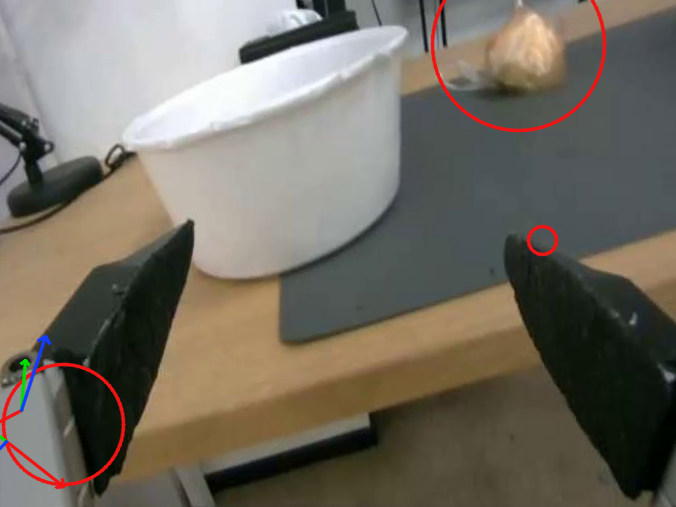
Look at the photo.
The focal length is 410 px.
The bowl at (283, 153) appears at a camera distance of 24.3 centimetres.
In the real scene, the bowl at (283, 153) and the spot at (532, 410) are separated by 108.6 centimetres, point to point.
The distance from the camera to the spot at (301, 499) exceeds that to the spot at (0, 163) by 30.6 centimetres.
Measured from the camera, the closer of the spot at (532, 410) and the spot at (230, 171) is the spot at (230, 171).
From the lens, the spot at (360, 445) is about 113.7 centimetres away.
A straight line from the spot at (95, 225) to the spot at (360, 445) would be 86.1 centimetres long.
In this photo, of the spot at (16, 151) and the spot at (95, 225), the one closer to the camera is the spot at (95, 225).
